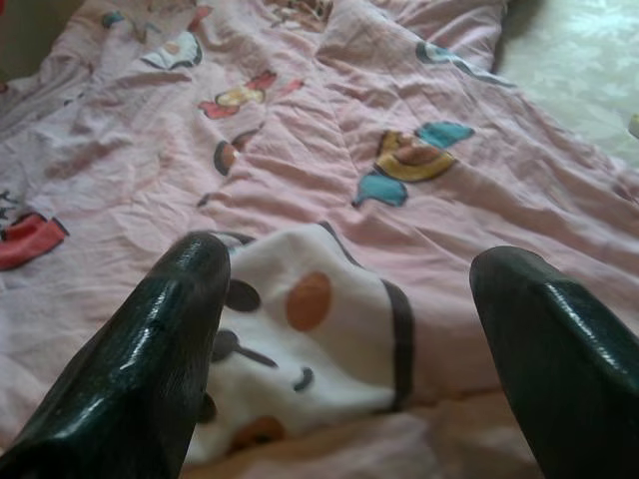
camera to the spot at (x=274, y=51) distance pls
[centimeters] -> 58.3
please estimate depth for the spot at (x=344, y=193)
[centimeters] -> 30.5
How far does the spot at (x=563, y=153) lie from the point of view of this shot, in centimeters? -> 31.7
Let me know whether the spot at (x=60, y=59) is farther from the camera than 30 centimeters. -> Yep
